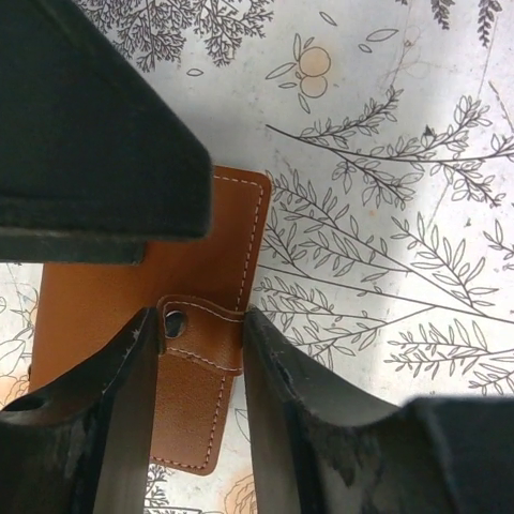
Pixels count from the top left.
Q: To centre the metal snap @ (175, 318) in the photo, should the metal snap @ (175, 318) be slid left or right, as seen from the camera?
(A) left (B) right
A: B
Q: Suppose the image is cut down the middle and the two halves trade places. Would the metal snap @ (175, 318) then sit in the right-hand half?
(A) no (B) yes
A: B
